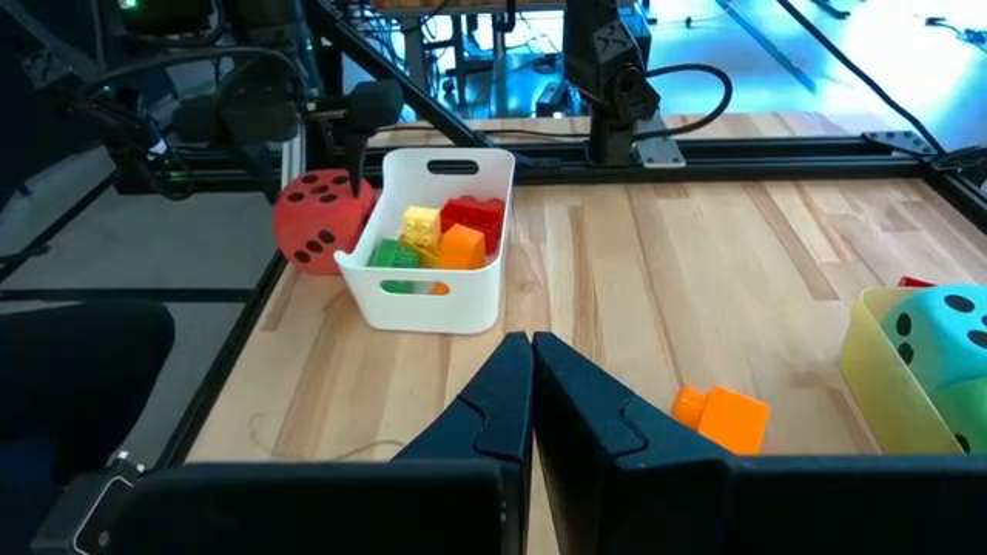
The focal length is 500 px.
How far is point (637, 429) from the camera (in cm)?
6.5
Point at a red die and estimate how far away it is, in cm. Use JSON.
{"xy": [320, 216], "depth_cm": 46.8}
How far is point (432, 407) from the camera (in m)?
0.389
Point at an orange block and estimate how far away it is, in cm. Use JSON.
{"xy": [725, 415], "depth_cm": 33.5}
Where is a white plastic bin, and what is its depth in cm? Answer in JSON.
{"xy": [464, 310], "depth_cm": 41.7}
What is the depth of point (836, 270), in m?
0.479
